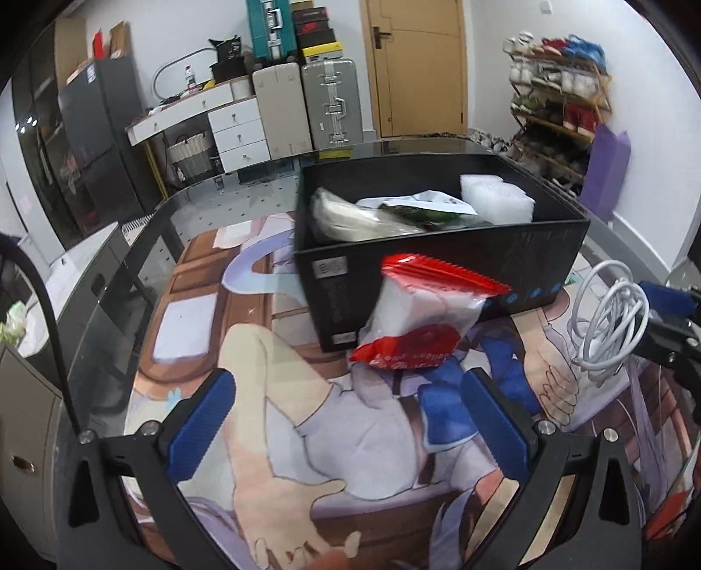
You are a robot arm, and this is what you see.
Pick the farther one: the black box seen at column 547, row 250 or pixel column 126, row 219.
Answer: Pixel column 126, row 219.
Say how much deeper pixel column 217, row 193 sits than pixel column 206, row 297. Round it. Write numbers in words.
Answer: Twenty-eight centimetres.
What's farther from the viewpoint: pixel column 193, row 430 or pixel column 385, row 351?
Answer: Pixel column 385, row 351.
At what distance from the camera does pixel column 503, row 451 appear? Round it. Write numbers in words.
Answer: Seven centimetres.
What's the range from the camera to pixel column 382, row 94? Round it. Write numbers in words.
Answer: One hundred seventy-nine centimetres.
